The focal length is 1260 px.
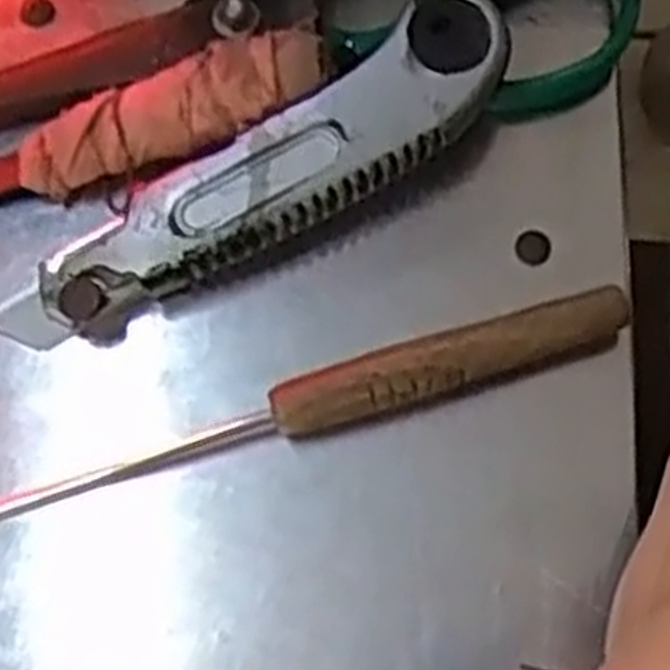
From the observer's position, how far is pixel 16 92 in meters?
0.39

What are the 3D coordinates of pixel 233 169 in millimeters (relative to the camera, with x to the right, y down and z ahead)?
(-28, -46, 355)

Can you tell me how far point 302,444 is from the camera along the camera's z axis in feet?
1.14

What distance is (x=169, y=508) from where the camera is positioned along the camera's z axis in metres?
0.35

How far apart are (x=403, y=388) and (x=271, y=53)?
0.336ft

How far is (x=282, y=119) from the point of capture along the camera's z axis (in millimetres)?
355

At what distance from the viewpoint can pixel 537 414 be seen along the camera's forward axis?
347 mm

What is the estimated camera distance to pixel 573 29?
0.39m

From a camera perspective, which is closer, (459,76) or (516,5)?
(459,76)

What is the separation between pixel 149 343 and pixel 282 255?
4.6cm

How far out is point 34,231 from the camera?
37.9cm

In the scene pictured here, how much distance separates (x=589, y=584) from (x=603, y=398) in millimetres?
52

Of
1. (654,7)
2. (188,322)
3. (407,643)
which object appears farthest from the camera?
(654,7)

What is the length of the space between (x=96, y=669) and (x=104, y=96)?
0.16 meters

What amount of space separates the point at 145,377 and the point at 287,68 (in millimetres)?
97

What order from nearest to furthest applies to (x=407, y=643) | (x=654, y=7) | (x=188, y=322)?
1. (x=407, y=643)
2. (x=188, y=322)
3. (x=654, y=7)

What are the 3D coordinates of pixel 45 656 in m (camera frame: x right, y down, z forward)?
(-0.075, 0.084, 0.336)

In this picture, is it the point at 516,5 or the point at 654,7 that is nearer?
the point at 516,5

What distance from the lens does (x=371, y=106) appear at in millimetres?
355

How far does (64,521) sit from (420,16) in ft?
0.57

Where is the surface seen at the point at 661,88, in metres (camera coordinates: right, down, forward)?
(0.331, -0.250, 1.266)

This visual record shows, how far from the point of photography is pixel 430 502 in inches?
13.42

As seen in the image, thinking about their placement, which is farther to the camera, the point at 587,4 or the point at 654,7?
the point at 654,7
